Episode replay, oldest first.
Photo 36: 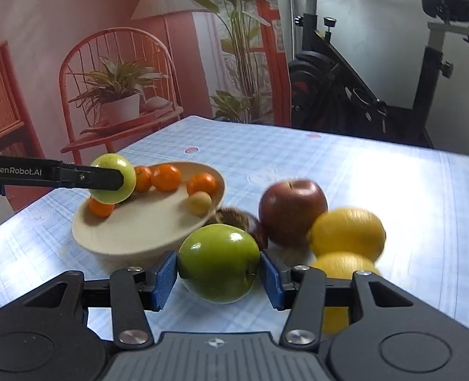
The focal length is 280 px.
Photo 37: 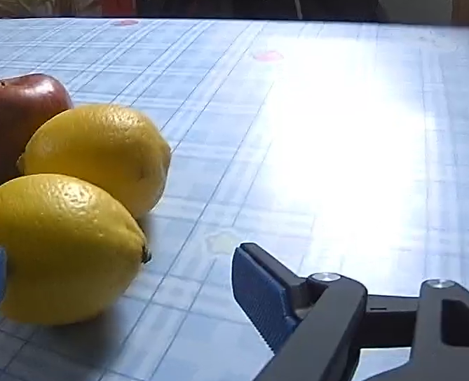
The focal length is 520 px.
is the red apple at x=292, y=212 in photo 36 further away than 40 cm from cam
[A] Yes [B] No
[B] No
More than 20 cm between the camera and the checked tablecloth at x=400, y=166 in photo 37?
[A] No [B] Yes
[B] Yes
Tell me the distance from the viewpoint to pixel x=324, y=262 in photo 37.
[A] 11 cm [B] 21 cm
[B] 21 cm
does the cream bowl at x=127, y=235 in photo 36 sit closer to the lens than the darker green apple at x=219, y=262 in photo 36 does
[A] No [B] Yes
[A] No
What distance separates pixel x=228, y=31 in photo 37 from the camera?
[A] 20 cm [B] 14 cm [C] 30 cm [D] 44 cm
[D] 44 cm
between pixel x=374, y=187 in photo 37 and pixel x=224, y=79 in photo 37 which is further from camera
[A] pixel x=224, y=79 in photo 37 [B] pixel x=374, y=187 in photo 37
[A] pixel x=224, y=79 in photo 37
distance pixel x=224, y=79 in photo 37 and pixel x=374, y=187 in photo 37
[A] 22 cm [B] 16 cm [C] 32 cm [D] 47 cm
[B] 16 cm
